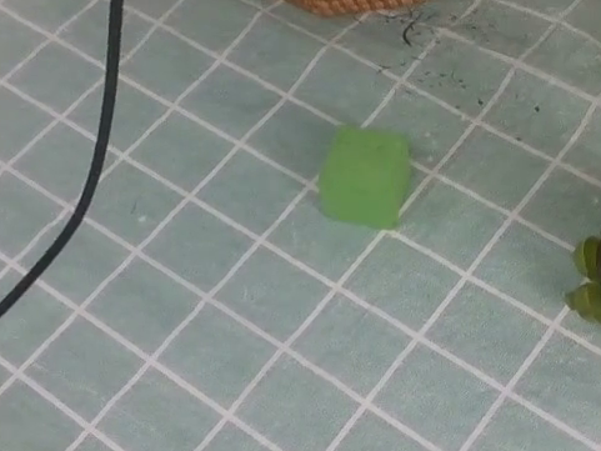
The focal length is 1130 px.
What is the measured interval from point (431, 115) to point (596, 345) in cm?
15.6

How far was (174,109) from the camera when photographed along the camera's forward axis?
622 mm

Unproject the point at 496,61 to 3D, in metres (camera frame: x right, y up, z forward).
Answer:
(0.106, 0.089, 0.607)

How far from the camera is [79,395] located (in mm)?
532

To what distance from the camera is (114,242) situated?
57.8 centimetres

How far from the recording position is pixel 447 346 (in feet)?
1.698

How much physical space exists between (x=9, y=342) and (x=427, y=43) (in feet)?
0.888

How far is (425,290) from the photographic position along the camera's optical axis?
535 mm

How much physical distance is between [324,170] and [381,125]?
2.49 inches

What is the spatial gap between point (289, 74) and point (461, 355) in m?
0.197

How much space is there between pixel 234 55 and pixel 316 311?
0.578 ft

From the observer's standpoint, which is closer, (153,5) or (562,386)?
(562,386)

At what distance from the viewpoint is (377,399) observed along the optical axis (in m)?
0.508

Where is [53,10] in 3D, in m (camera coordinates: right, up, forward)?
(-0.147, 0.128, 0.680)

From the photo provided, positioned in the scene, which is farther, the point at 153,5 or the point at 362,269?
the point at 153,5

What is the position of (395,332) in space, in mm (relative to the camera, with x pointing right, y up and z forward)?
(44, -50, 526)

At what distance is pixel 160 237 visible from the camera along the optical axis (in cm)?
57.5

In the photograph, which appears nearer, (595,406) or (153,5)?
(595,406)

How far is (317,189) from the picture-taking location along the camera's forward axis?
578 mm

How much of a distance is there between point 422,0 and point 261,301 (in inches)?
8.24

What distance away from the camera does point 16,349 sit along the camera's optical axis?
1.805 feet
